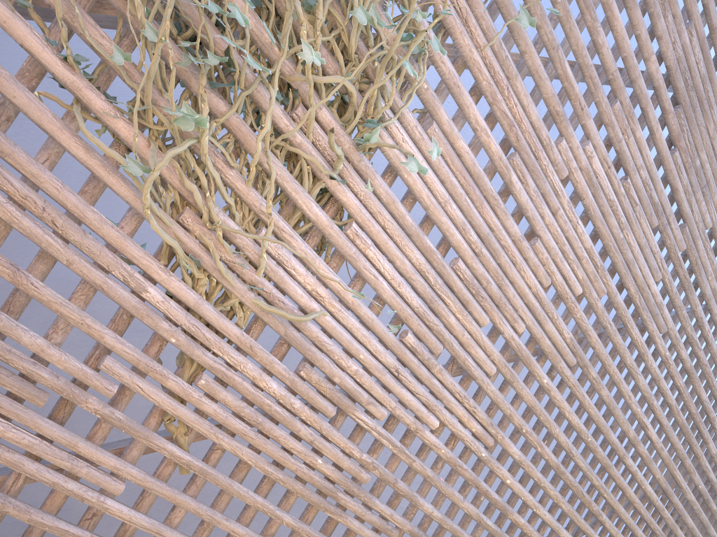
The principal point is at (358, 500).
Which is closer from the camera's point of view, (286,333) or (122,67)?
(122,67)

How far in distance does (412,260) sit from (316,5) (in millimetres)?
516

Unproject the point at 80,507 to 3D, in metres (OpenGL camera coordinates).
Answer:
(-1.21, -0.04, -2.51)

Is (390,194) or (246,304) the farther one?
(390,194)

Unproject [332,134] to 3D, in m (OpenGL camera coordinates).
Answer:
(-0.05, 0.67, -1.05)

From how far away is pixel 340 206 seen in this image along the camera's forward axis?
1311mm

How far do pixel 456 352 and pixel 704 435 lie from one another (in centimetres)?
159

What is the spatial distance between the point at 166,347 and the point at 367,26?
5.22ft

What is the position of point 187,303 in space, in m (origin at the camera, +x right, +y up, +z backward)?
(-0.34, 0.38, -1.13)

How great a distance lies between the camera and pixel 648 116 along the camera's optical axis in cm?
175

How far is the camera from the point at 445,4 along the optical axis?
1040 mm

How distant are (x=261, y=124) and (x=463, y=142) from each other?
52 centimetres

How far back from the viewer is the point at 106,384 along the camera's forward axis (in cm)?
108

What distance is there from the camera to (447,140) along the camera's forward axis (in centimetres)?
138

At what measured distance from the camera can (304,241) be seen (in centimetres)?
123

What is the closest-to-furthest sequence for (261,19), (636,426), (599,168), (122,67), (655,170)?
1. (122,67)
2. (261,19)
3. (599,168)
4. (655,170)
5. (636,426)

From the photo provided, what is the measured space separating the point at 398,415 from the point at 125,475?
69 cm

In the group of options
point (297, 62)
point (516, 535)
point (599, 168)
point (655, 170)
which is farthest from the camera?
point (516, 535)

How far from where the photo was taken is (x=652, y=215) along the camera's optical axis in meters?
1.88

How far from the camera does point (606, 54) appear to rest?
5.16 ft

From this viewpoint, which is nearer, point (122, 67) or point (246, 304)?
point (122, 67)

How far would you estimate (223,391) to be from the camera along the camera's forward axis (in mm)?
1217

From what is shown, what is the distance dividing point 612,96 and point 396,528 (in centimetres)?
144
